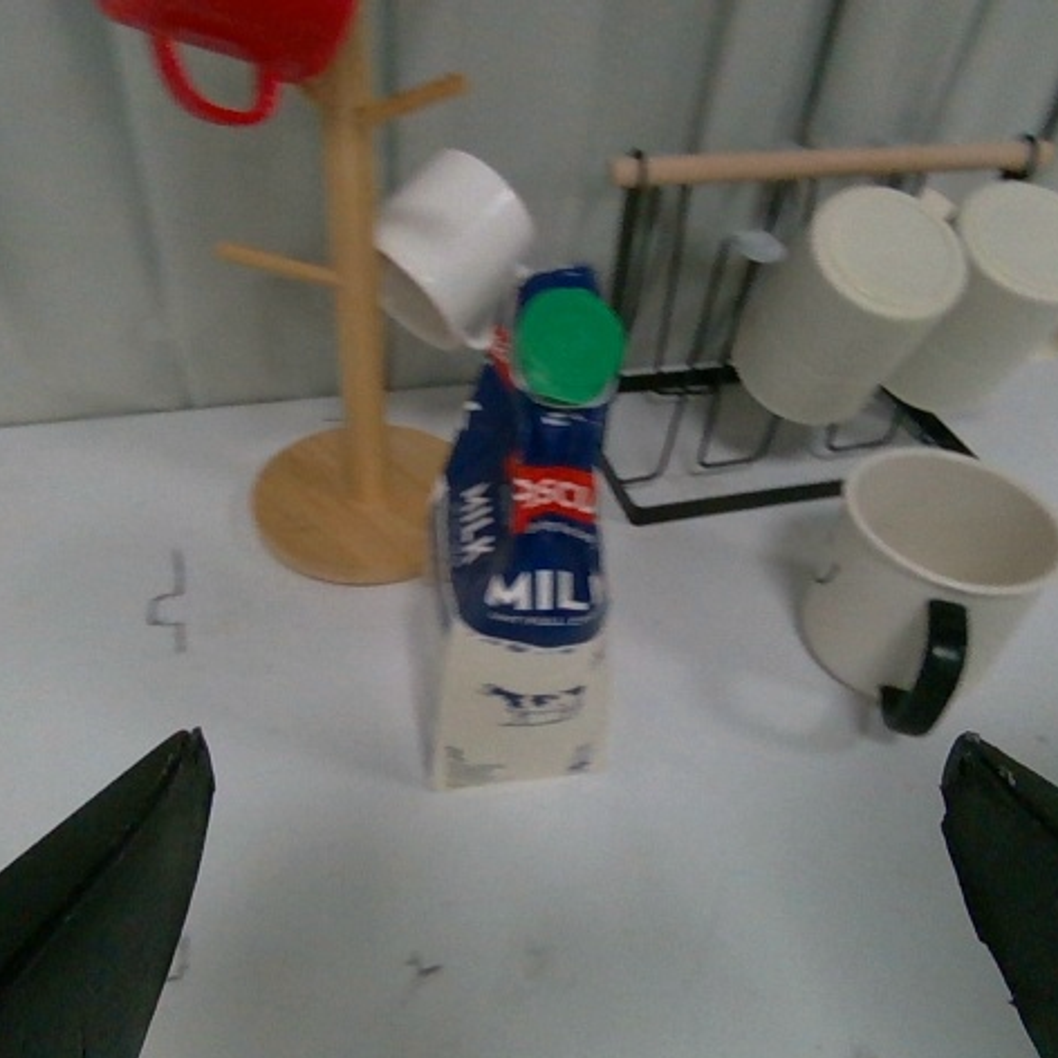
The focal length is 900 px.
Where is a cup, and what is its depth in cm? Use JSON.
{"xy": [944, 550], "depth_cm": 43.5}
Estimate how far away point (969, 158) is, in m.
0.46
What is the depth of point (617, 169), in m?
0.42
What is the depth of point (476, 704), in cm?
32.1
